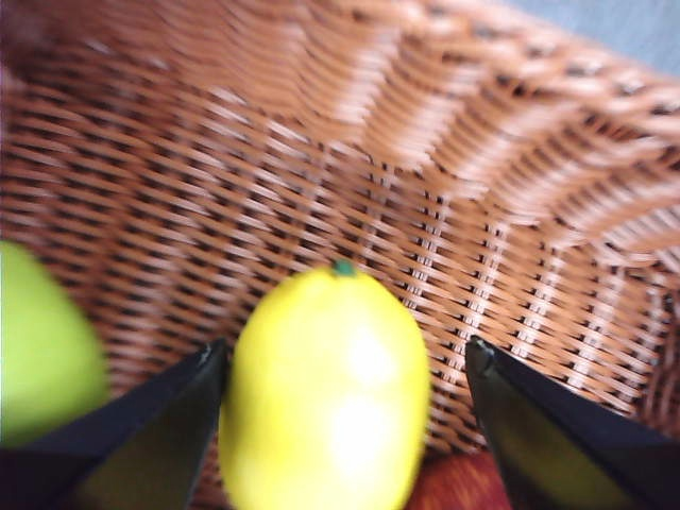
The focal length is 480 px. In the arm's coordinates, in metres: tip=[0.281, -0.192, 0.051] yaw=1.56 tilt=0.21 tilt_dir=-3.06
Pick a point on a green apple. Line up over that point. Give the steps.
Green apple: pixel (53, 367)
Where the gripper would land: (347, 353)
Offset right in the picture ≈ -0.071 m
Offset up in the picture ≈ 0.002 m
Picture right, in the arm's axes = (cos(yaw), sin(yaw)) = (cos(1.56), sin(1.56)) = (0.011, 1.000)
Picture up, in the arm's axes = (-sin(yaw), cos(yaw)) = (-1.000, 0.011)
Move = offset right × picture right + offset up × picture up = -0.071 × (0.011, 1.000) + 0.002 × (-1.000, 0.011) = (-0.003, -0.071) m
New position = tip + move = (0.281, -0.192) + (-0.003, -0.071) = (0.278, -0.263) m
Length of the move = √((-0.003)² + (-0.071)²) = 0.071 m
Lined up to begin with (within 0.02 m)? 0.071 ≥ 0.02, so no
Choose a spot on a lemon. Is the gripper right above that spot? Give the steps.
Lemon: pixel (324, 417)
Where the gripper would land: (347, 353)
Offset right in the picture ≈ -0.004 m
Offset up in the picture ≈ -0.006 m
Picture right, in the arm's axes = (cos(yaw), sin(yaw)) = (cos(1.56), sin(1.56)) = (0.011, 1.000)
Picture up, in the arm's axes = (-sin(yaw), cos(yaw)) = (-1.000, 0.011)
Move = offset right × picture right + offset up × picture up = -0.004 × (0.011, 1.000) + (-0.006) × (-1.000, 0.011) = (0.006, -0.004) m
New position = tip + move = (0.281, -0.192) + (0.006, -0.004) = (0.287, -0.196) m
Length of the move = √(0.006² + (-0.004)²) = 0.007 m
Lined up (within 0.02 m)? 0.007 < 0.02, so yes
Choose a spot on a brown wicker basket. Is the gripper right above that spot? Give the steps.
Brown wicker basket: pixel (204, 149)
Where the gripper would land: (347, 353)
Offset right in the picture ≈ -0.048 m
Offset up in the picture ≈ 0.058 m
Picture right, in the arm's axes = (cos(yaw), sin(yaw)) = (cos(1.56), sin(1.56)) = (0.011, 1.000)
Picture up, in the arm's axes = (-sin(yaw), cos(yaw)) = (-1.000, 0.011)
Move = offset right × picture right + offset up × picture up = -0.048 × (0.011, 1.000) + 0.058 × (-1.000, 0.011) = (-0.059, -0.047) m
New position = tip + move = (0.281, -0.192) + (-0.059, -0.047) = (0.222, -0.239) m
Length of the move = √((-0.059)² + (-0.047)²) = 0.075 m
Lined up (within 0.02 m)? 0.075 ≥ 0.02, so no
